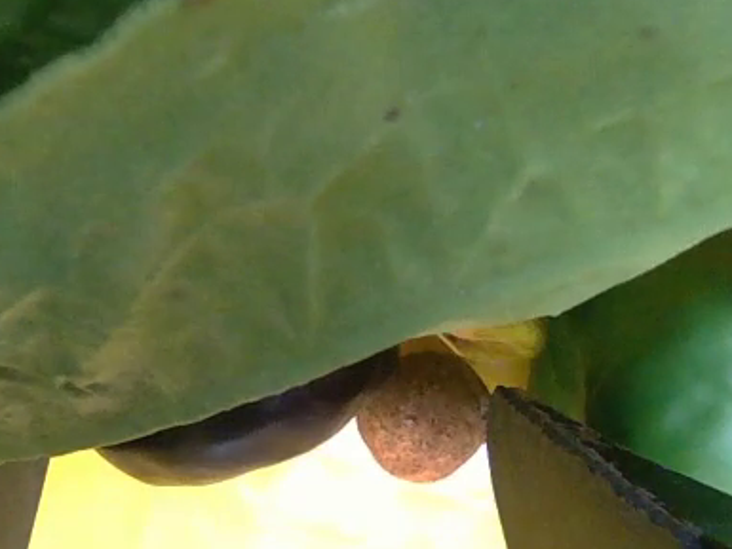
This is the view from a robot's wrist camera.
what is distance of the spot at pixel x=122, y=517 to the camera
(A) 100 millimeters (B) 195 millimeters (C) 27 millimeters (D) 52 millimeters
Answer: B
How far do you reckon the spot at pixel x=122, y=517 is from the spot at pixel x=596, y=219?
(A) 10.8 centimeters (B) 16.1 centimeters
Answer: B
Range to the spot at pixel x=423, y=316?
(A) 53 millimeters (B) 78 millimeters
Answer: B
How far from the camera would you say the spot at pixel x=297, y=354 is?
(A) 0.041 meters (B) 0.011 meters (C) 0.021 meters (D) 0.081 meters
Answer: D
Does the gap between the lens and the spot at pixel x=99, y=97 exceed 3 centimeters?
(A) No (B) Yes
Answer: B
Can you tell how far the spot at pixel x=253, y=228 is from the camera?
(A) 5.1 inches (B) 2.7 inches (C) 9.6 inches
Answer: B
